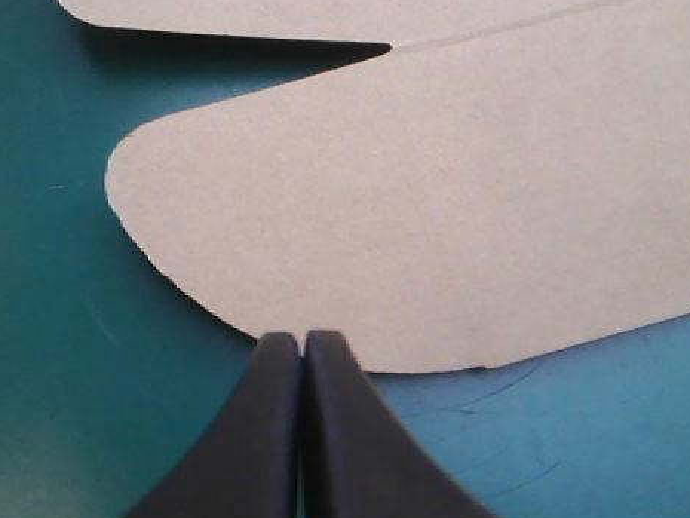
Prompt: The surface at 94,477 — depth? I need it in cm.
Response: Roughly 20.4 cm

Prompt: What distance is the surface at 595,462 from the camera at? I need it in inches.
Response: Roughly 8.3 in

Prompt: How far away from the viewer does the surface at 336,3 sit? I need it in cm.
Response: Roughly 23.4 cm

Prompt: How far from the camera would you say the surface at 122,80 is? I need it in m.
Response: Roughly 0.228 m

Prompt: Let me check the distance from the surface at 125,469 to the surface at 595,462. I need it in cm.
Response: Roughly 12.8 cm

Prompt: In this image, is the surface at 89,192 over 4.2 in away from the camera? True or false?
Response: True

